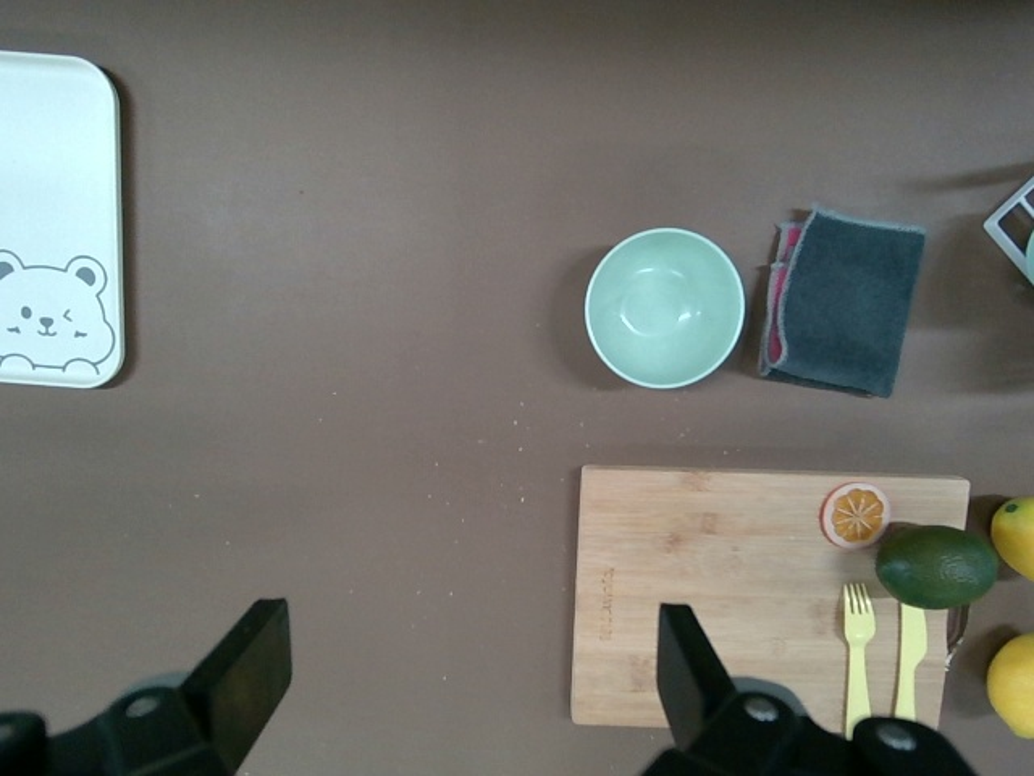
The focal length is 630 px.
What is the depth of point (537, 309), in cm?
52.6
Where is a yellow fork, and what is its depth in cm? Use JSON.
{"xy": [860, 621], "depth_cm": 53.1}
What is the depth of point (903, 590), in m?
0.491
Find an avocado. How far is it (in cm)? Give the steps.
Pixel: (934, 566)
Opposite edges: (937, 526), (937, 608)
Size in pixels = 608 − 526 = 82 px
Actual size ≈ 6.3 cm
Depth = focal length × actual size ÷ size in pixels = 630 × 6.3 ÷ 82 = 48.4 cm
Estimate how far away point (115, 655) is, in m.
0.577
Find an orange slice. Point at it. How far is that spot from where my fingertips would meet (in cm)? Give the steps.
Where the fingertips would meet: pixel (479, 618), depth ≈ 16.4 cm
Orange slice: pixel (857, 510), depth ≈ 52.4 cm
Forward = object depth − fingertip depth = 52.4 − 16.4 = 36.0 cm
Right of the fingertips ≈ 29.4 cm
Down from the fingertips ≈ 4.1 cm
Straight-line distance = √(forward² + right² + down²) = √(36.0² + 29.4² + 4.1²) = 46.7 cm
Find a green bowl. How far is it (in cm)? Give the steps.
Pixel: (666, 306)
Opposite edges: (664, 228), (664, 387)
Size in pixels = 387 − 228 = 159 px
Actual size ≈ 12.0 cm
Depth = focal length × actual size ÷ size in pixels = 630 × 12.0 ÷ 159 = 47.5 cm
